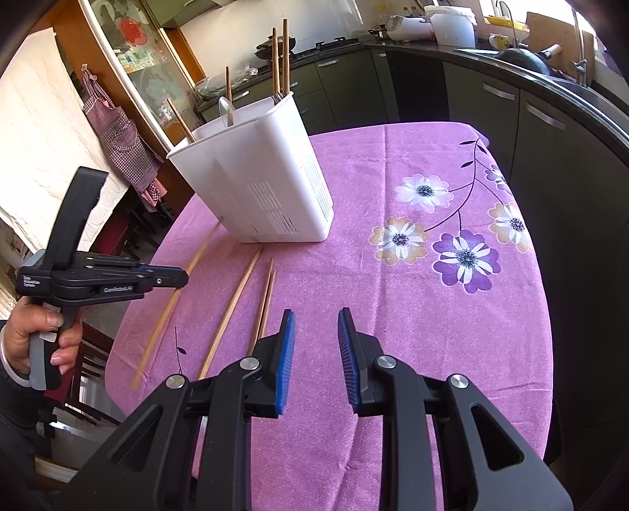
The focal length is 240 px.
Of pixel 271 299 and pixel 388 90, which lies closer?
pixel 271 299

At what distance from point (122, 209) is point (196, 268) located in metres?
1.857

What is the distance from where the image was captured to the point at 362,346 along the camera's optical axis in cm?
9.0

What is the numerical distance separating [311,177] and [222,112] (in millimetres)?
120

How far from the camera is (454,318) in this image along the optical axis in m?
0.175

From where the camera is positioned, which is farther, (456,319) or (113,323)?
(113,323)

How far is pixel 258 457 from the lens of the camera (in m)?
0.155

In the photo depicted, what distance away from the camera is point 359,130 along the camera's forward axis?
0.419 m

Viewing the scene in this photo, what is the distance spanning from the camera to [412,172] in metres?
0.296

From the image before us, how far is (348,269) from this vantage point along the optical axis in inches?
9.51

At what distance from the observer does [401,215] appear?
0.851 feet

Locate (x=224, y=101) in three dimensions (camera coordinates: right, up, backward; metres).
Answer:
(-0.087, 0.155, -0.190)

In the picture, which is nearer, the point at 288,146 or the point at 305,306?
the point at 288,146

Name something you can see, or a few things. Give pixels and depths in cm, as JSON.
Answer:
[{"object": "spoon", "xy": [226, 110], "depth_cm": 20.3}, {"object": "holder", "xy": [259, 184], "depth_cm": 21.5}, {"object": "round table", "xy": [432, 314], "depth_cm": 18.5}, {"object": "lifted chopstick", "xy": [171, 303], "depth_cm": 30.6}]

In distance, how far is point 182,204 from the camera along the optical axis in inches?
54.15

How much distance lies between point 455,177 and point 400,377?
29.3 cm

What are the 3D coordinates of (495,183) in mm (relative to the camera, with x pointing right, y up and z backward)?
(236, 98, -235)

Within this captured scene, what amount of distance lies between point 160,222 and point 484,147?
259.3 centimetres
